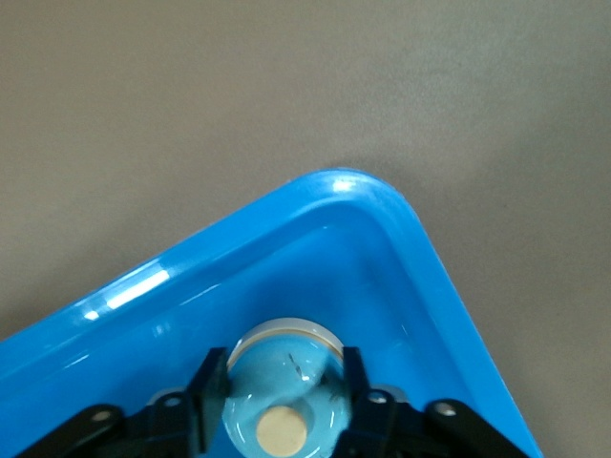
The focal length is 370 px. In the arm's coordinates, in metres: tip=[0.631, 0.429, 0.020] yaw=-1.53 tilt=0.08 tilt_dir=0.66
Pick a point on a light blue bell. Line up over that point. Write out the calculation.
Light blue bell: at (286, 396)
Going straight down, the gripper lands at: (283, 364)
Error right in the image ≈ 0.003 m
Error up in the image ≈ -0.005 m
Image right, in the arm's axes = (cos(yaw), sin(yaw)) = (cos(-1.53), sin(-1.53)) = (0.041, -0.999)
Image up, in the arm's axes = (-sin(yaw), cos(yaw)) = (0.999, 0.041)
Move = error right * image right + error up * image up = 0.003 * (0.041, -0.999) + (-0.005) * (0.999, 0.041) = (-0.005, -0.003) m
Target = tip + move = (0.631, 0.429) + (-0.005, -0.003) = (0.626, 0.426) m
Distance to move = sqrt((-0.005)^2 + (-0.003)^2) = 0.006 m
Lined up to begin with (within 0.02 m)? 0.006 < 0.02, so yes
